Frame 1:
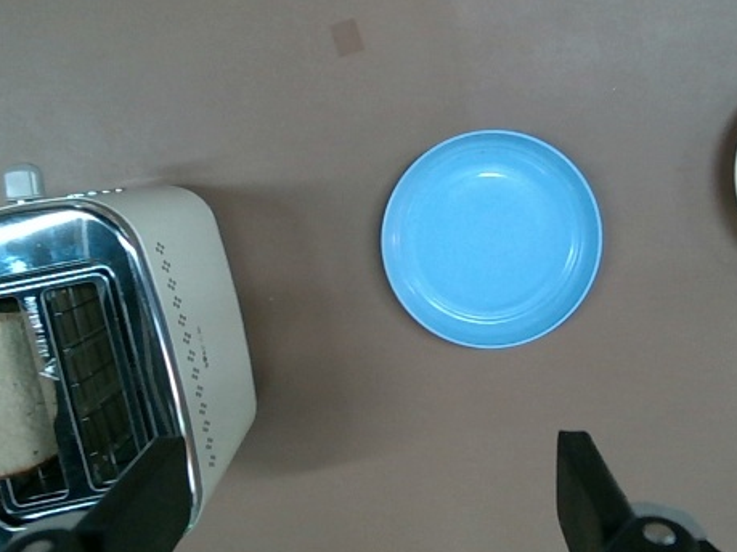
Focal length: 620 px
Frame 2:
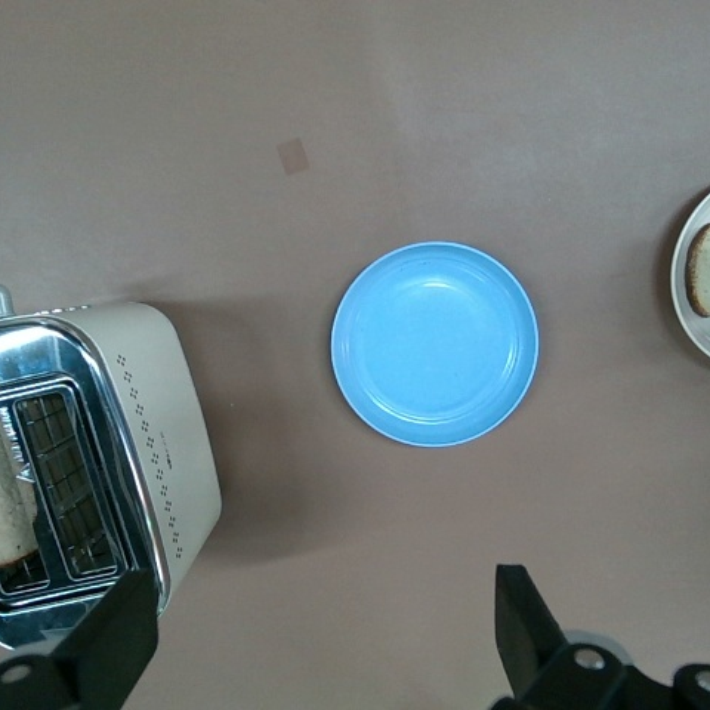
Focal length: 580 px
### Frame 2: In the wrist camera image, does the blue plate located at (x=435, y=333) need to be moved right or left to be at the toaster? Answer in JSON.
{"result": "left"}

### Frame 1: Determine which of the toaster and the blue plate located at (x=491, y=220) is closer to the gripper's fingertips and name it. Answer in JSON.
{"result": "toaster"}

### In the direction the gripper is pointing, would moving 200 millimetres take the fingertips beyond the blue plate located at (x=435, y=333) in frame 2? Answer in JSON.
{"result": false}

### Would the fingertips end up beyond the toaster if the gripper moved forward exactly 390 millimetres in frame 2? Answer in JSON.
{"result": true}

